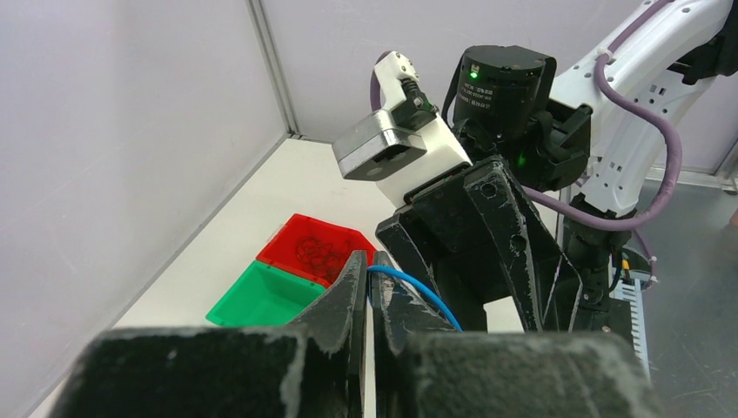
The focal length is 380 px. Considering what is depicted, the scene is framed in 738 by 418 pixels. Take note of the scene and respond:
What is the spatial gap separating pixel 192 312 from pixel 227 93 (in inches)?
19.16

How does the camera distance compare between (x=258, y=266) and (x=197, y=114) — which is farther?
(x=197, y=114)

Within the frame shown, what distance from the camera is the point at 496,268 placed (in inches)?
9.73

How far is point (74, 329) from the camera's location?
632 millimetres

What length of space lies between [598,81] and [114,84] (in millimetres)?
702

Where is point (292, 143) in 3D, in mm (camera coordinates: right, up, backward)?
(-223, 182, -1025)

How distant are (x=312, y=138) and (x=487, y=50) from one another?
0.885 m

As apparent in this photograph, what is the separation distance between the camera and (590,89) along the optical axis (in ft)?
1.067

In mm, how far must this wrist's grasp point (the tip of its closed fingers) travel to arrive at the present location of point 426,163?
98

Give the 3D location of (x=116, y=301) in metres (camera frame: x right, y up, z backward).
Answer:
(-0.482, -0.170, -0.694)

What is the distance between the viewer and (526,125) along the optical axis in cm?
28.7

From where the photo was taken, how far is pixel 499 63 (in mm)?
249

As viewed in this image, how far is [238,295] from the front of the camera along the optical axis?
0.605 meters

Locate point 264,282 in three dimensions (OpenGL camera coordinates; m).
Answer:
(-0.191, -0.125, -0.649)

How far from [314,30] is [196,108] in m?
0.323

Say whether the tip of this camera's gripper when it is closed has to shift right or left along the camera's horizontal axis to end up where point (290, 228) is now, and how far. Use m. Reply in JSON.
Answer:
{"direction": "left", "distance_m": 0.154}

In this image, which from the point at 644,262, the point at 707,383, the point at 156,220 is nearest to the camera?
the point at 707,383

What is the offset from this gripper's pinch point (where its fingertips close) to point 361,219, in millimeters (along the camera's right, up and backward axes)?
(-25, -2, -634)

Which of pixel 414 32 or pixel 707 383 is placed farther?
pixel 414 32

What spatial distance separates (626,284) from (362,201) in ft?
1.664

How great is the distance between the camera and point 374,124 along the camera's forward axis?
201 millimetres

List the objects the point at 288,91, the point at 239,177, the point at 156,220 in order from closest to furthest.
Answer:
the point at 156,220
the point at 239,177
the point at 288,91

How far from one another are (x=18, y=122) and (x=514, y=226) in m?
0.659

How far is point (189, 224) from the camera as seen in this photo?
0.821m

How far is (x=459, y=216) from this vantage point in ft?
0.754

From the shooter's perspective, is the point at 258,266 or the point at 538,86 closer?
the point at 538,86

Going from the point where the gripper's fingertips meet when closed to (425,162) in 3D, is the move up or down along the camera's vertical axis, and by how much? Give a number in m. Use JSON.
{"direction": "up", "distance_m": 0.047}
